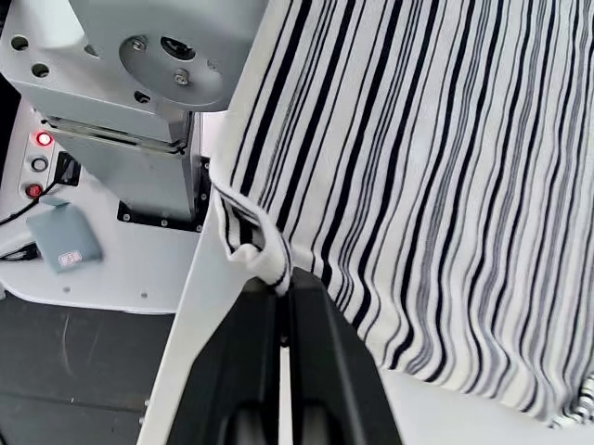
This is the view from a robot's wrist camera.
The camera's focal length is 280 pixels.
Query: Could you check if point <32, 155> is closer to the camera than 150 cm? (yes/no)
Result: yes
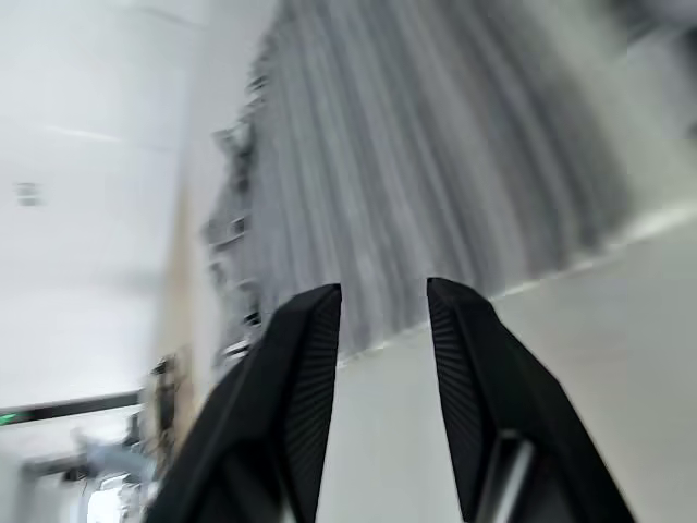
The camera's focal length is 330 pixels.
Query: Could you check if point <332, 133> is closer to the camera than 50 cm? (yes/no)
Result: yes
